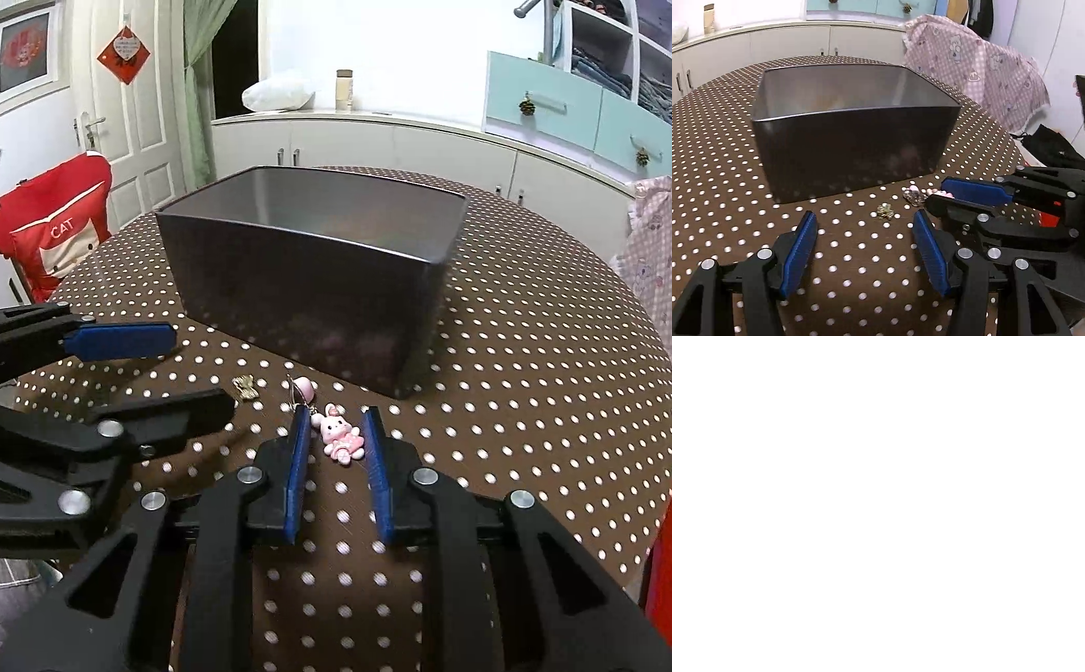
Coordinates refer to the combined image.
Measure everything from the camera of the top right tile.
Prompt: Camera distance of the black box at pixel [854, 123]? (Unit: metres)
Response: Estimated at 0.109 m.

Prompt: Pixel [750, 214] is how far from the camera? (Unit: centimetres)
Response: Depth: 11.7 cm.

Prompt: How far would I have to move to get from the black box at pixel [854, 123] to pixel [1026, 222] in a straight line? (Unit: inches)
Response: Looks like 7.0 in.

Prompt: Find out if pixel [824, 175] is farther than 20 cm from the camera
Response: no

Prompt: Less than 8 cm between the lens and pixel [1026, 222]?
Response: no

